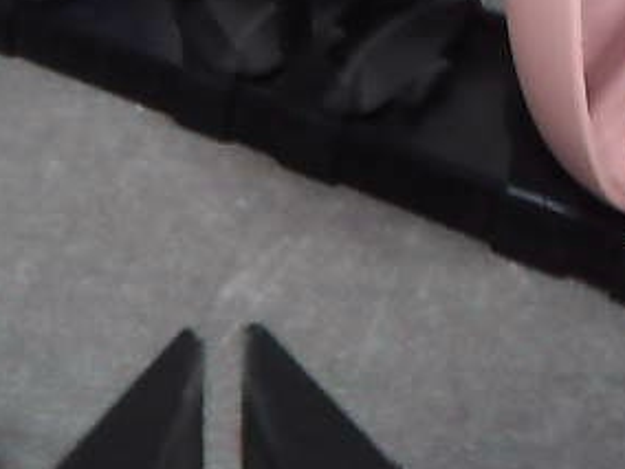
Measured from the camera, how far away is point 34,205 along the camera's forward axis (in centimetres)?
33.2

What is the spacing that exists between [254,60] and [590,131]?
6.29 inches

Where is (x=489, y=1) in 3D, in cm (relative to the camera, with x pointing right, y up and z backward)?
(7.9, 10.4, -44.6)

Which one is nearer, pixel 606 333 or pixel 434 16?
pixel 606 333

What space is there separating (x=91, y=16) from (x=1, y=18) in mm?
39

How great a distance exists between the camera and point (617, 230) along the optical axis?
28.7 cm

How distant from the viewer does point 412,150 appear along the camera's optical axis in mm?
318

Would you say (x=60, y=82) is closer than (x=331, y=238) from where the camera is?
No

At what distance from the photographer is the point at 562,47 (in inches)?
8.91

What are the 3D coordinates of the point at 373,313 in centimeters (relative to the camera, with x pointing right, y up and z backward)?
(1.7, -2.3, -29.8)

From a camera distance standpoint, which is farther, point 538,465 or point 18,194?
point 18,194

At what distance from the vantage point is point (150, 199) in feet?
1.105

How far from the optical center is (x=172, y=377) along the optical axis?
97mm

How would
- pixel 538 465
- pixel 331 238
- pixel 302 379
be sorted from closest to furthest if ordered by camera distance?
pixel 302 379 < pixel 538 465 < pixel 331 238

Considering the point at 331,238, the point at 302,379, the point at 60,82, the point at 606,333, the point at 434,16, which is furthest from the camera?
the point at 60,82

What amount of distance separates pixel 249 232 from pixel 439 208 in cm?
6.1

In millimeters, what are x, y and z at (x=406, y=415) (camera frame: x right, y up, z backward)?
(24, -46, -270)

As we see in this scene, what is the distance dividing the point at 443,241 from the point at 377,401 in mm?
70

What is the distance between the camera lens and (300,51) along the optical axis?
33.4cm

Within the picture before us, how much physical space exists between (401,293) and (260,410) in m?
0.213

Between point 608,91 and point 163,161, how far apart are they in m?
0.151

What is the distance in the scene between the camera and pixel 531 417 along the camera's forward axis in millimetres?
271

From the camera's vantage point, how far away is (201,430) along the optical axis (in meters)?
0.103
